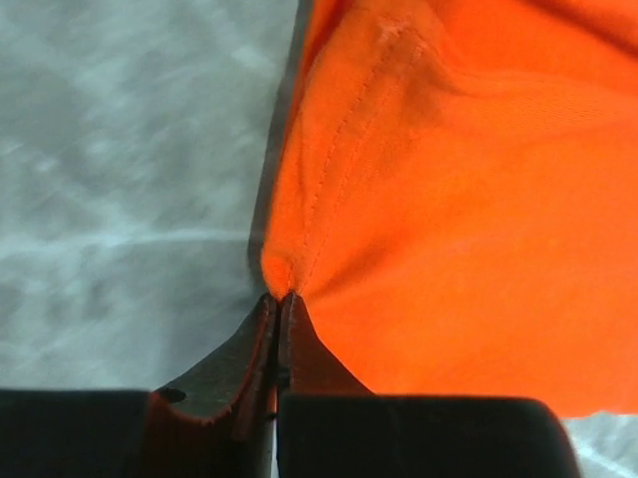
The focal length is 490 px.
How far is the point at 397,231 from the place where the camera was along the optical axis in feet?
0.48

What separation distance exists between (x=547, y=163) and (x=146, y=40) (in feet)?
0.39

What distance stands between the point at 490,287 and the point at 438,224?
0.04m

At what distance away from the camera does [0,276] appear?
0.427 feet

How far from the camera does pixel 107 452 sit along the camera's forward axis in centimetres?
3.0

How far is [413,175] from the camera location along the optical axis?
142mm

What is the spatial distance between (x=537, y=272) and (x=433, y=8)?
0.306 feet

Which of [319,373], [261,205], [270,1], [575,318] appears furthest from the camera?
[575,318]

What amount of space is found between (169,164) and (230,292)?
43 millimetres

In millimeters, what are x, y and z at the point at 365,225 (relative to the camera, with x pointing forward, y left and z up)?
(144, -13, 4)

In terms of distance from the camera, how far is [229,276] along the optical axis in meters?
0.14

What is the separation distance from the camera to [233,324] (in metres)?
0.15

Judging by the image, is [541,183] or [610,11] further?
[541,183]

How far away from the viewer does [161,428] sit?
0.04m

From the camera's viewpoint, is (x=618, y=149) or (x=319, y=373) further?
(x=618, y=149)

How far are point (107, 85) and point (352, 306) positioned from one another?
0.309ft

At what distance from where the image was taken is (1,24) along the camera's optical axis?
107 millimetres

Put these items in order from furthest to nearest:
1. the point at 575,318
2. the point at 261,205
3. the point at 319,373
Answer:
the point at 575,318 > the point at 261,205 > the point at 319,373

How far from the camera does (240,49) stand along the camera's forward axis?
0.12 metres

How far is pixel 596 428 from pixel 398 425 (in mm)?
221

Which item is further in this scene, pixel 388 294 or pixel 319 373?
pixel 388 294

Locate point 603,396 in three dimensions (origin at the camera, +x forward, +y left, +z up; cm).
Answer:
(19.9, -11.4, -6.4)

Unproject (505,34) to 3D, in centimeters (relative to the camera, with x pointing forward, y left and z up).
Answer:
(13.2, -4.9, 5.5)
